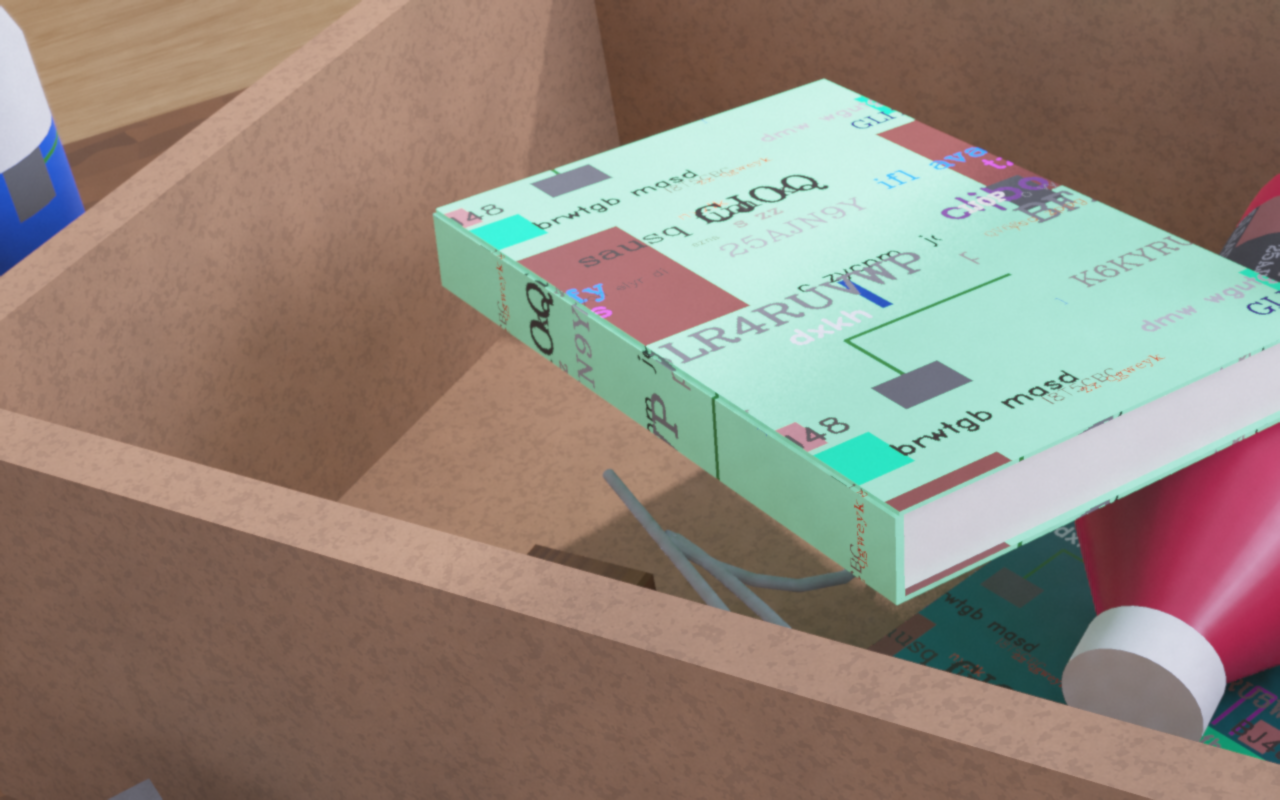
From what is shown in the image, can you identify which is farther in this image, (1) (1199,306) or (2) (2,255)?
(2) (2,255)

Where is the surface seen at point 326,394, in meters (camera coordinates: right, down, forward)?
(-0.086, -0.002, 0.610)

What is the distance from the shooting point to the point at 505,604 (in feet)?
1.296

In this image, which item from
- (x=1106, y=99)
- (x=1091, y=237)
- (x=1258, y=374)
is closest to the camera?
(x=1258, y=374)

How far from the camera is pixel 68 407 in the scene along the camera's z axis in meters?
0.526

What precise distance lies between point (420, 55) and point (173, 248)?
10.6 centimetres

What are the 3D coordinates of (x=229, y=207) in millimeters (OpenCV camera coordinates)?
(-104, -49, 561)

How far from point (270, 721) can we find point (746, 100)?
0.290m

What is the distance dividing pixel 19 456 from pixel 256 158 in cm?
13.5

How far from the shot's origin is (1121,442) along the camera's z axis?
1.427 feet

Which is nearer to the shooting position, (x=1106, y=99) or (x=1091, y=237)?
(x=1091, y=237)

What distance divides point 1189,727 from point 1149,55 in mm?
221

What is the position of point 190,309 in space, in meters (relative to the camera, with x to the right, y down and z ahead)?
(-0.113, -0.023, 0.556)

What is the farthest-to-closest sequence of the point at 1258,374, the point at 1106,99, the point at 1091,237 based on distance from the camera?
the point at 1106,99 > the point at 1091,237 > the point at 1258,374

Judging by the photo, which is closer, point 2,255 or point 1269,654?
point 1269,654

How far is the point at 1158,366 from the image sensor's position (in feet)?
1.449

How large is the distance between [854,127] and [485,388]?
0.157 metres

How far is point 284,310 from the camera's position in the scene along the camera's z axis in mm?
587

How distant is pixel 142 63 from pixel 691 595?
256.3cm

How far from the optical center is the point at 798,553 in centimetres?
57.5

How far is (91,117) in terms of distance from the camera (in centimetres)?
287.7

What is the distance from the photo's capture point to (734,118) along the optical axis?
1.854ft

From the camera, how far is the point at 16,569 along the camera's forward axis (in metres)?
0.480
